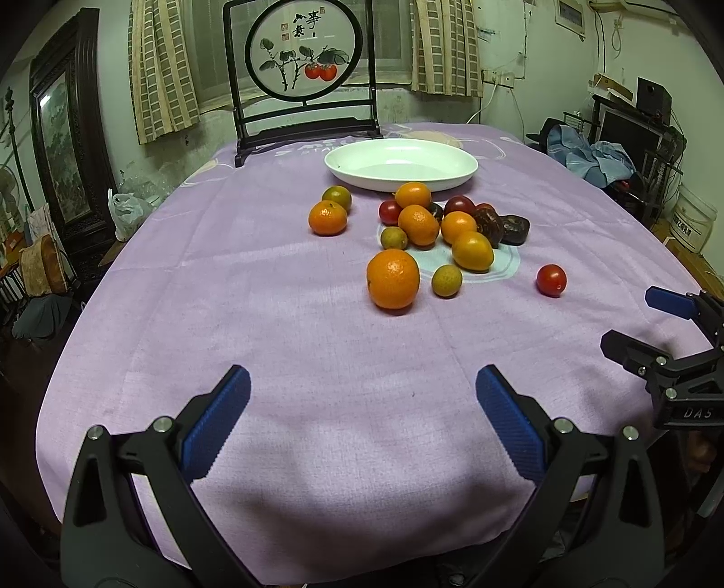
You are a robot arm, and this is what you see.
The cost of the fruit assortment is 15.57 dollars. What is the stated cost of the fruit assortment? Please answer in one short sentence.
The stated cost is 15.57 dollars.
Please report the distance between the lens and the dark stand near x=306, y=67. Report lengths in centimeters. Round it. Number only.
50
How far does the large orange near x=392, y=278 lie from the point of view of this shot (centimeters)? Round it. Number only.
20
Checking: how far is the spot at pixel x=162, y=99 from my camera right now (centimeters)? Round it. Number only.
73
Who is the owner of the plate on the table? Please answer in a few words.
The photo cannot show that.
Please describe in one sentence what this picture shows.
Gripper jaws face a cloth-covered table holding assorted small fruits, an empty plate and a decorative framed panel, with curtains and household items in the background.
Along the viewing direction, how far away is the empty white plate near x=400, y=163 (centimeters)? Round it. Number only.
48
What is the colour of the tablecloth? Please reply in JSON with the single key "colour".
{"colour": "light purple"}
